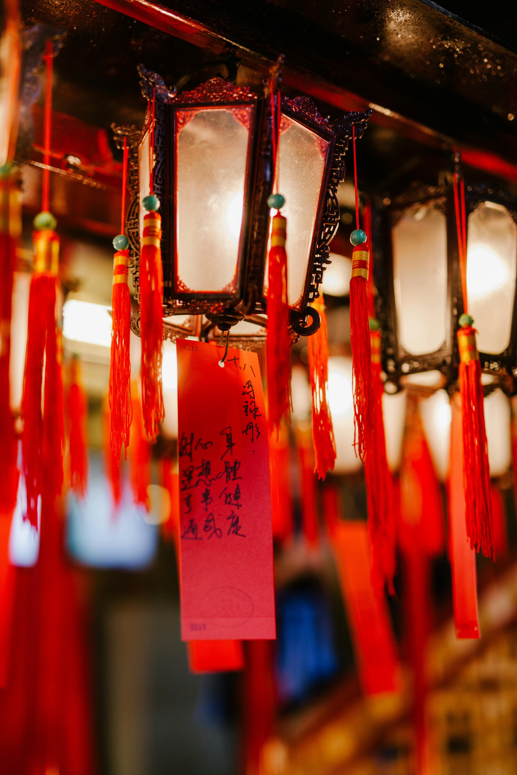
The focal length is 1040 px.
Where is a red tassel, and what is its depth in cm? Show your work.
Pixel: (36, 376)
Endpoints: (36, 525), (45, 229)
Size in the image = sqrt((45 - 36)^2 + (525 - 229)^2) = 296 px
True size: about 23.9 cm
Depth = focal length * true size / size in the image = 1040 * 23.9 / 296 = 84.0 cm
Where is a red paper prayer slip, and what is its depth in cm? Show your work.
Pixel: (222, 495)
Endpoints: (215, 346), (229, 637)
Size in the image = sqrt((229 - 215)^2 + (637 - 346)^2) = 291 px
True size: about 24.7 cm
Depth = focal length * true size / size in the image = 1040 * 24.7 / 291 = 88.3 cm
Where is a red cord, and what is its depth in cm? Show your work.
Pixel: (47, 127)
Endpoints: (44, 211), (49, 40)
Size in the image = sqrt((49 - 44)^2 + (211 - 40)^2) = 171 px
True size: about 14.8 cm
Depth = focal length * true size / size in the image = 1040 * 14.8 / 171 = 90.0 cm
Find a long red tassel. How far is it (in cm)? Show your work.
Pixel: (120, 335)
Endpoints: (118, 458), (125, 137)
Size in the image = sqrt((125 - 118)^2 + (458 - 137)^2) = 321 px
True size: about 27.5 cm
Depth = focal length * true size / size in the image = 1040 * 27.5 / 321 = 89.1 cm
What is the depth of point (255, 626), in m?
0.86
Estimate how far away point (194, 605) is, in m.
0.86
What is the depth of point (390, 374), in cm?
109.3
